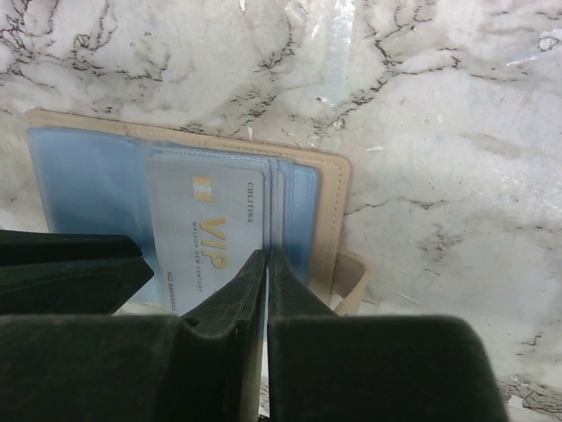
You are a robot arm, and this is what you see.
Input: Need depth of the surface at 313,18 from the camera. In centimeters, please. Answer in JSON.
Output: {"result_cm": 11.7}
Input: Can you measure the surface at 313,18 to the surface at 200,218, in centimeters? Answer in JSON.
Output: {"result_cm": 9.3}
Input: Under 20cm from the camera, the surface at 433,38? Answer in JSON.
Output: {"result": true}
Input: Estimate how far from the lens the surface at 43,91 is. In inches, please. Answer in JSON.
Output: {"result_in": 6.5}
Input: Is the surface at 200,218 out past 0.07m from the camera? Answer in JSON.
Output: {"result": true}
